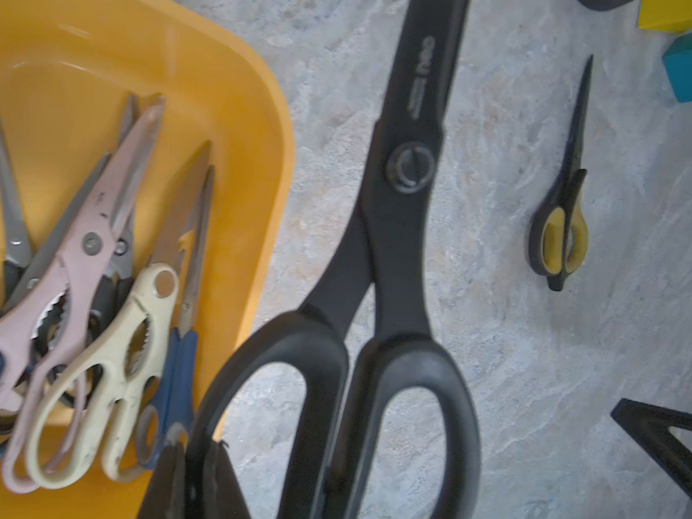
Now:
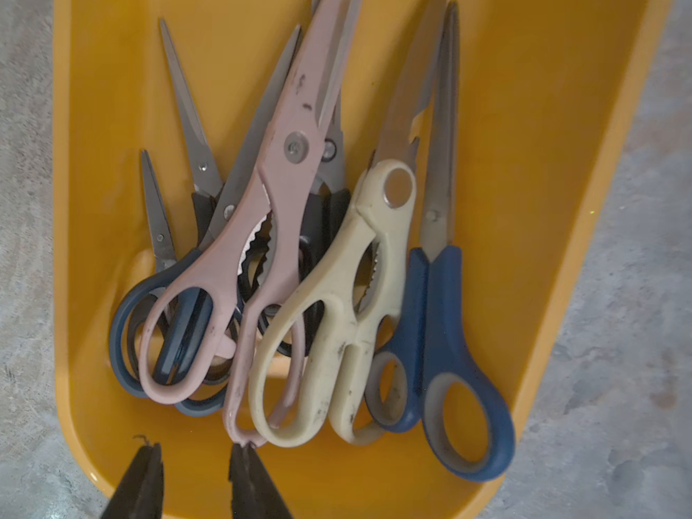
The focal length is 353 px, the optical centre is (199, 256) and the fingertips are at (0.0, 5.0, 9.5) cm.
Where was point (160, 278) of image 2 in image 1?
out of view
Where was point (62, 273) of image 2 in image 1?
out of view
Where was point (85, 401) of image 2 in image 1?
out of view
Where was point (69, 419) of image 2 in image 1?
out of view
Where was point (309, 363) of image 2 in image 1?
[86, 415]
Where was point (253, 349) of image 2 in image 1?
[38, 404]
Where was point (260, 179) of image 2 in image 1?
[60, 263]
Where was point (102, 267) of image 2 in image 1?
out of view
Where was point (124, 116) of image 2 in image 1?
out of view
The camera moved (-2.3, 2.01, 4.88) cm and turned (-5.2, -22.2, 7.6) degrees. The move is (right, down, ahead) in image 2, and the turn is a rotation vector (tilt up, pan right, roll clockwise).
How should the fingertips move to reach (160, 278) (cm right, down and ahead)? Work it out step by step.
Same point in image 1: out of view, so can't triangulate
Depth by eye ≈ 15.8 cm
Right of the camera = (x − centre x) × depth / focal length = (160 − 199) × 15.8 / 353 = -1.7 cm
Down from the camera = (y − centre y) × depth / focal length = (278 − 256) × 15.8 / 353 = 1.0 cm
Offset = (right, down, depth) − fingertips = (-1.7, 1.0, 15.8) − (0.0, 5.0, 9.5) = (-1.7, -4.0, 6.3) cm
Is that point where the fingertips would close? no
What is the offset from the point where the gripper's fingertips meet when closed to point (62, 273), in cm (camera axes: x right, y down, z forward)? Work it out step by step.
Same point in image 1: out of view, so can't triangulate
Depth by eye ≈ 12.2 cm
Right of the camera = (x − centre x) × depth / focal length = (62 − 199) × 12.2 / 353 = -4.7 cm
Down from the camera = (y − centre y) × depth / focal length = (273 − 256) × 12.2 / 353 = 0.6 cm
Offset = (right, down, depth) − fingertips = (-4.7, 0.6, 12.2) − (0.0, 5.0, 9.5) = (-4.7, -4.4, 2.7) cm
Is that point where the fingertips would close? no
